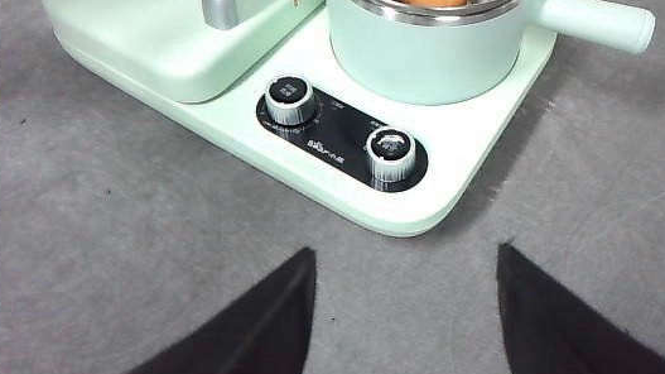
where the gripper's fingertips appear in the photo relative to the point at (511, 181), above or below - below
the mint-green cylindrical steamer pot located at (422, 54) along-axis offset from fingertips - 26.7cm
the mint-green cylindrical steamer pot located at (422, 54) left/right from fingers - 1.1cm right
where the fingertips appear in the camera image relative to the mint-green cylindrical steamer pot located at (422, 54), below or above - below
